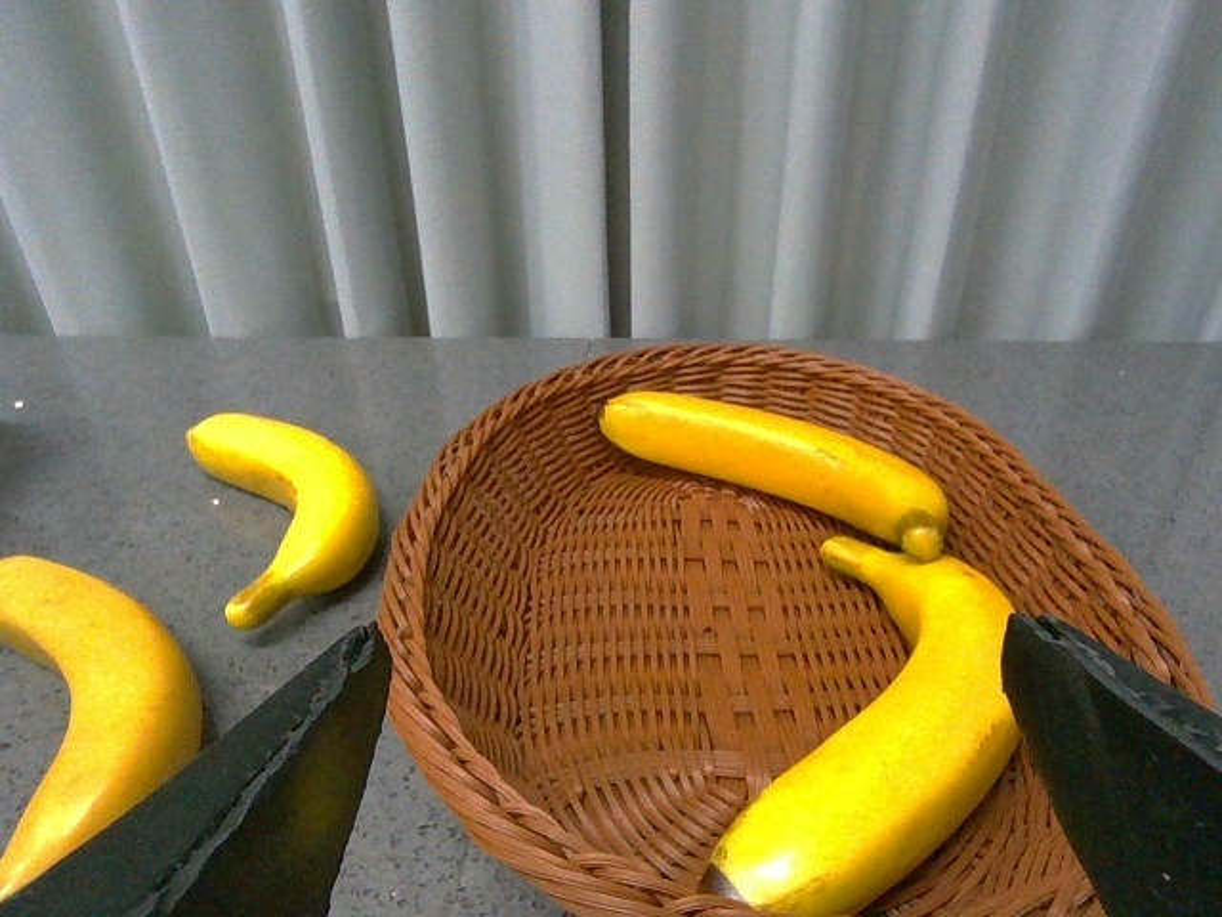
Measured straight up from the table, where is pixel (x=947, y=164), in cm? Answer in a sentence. Its height is 13.4 centimeters.
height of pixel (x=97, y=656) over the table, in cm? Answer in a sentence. It's 3.6 centimeters up.
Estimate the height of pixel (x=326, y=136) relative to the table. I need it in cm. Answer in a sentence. Its height is 15.8 centimeters.
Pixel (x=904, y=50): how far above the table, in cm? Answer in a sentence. It's 21.1 centimeters up.
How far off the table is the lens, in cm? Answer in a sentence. It's 22.9 centimeters up.
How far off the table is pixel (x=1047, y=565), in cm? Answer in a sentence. Its height is 5.1 centimeters.
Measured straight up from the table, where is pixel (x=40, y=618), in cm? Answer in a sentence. It's 3.3 centimeters up.
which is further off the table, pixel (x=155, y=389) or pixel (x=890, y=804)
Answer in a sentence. It's pixel (x=890, y=804).
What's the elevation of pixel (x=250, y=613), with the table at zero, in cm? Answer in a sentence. Its height is 1.9 centimeters.
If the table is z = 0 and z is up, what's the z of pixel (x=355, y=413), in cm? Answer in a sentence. Its height is 0.0 centimeters.
